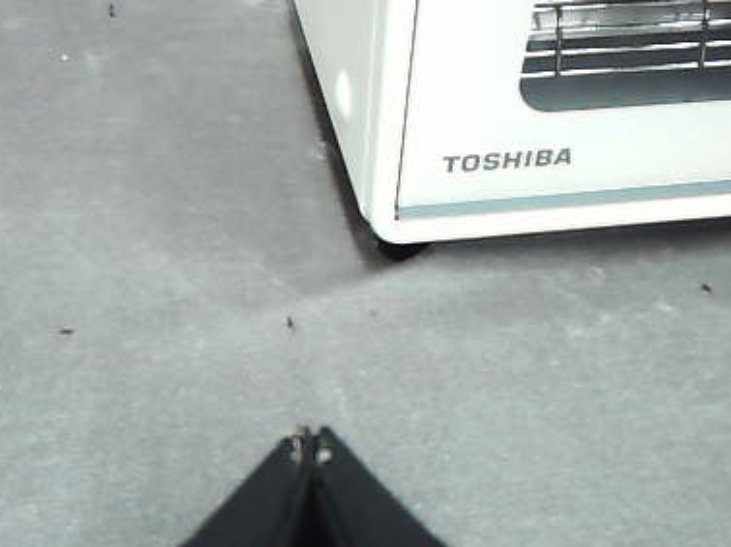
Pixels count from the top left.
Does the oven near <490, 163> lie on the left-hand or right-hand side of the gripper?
Right.
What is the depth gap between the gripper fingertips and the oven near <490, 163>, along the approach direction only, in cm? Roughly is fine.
16 cm from the fingertips.
